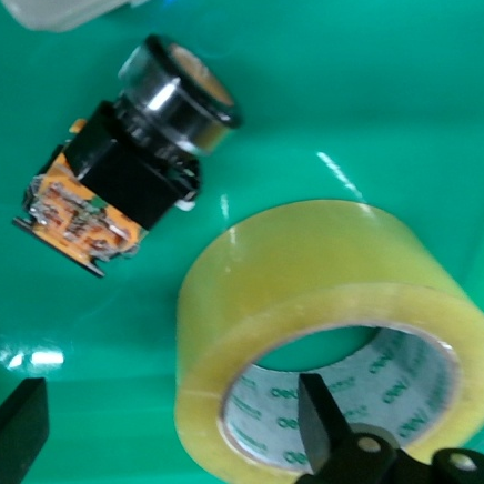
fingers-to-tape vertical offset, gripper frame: 51 millimetres up
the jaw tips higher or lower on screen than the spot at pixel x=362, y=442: higher
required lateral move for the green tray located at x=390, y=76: right
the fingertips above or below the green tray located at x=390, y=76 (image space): below
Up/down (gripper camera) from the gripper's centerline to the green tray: up
